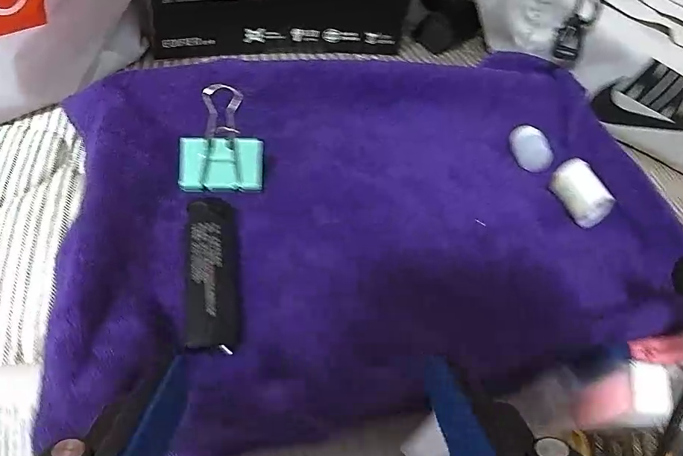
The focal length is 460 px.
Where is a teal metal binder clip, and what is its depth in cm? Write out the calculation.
Position in the image: (215, 162)
Edge pixels: (182, 137), (256, 138)
Span in the image = √((256 - 182)² + (138 - 137)²) = 74 px
Real span ≈ 3.9 cm
Distance from the camera = focal length × real span / span in the image = 460 × 3.9 / 74 = 24.2 cm
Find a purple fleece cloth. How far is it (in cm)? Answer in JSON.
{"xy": [397, 239], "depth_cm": 23.0}
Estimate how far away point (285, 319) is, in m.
0.194
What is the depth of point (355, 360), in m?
0.184
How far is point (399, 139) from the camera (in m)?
0.283
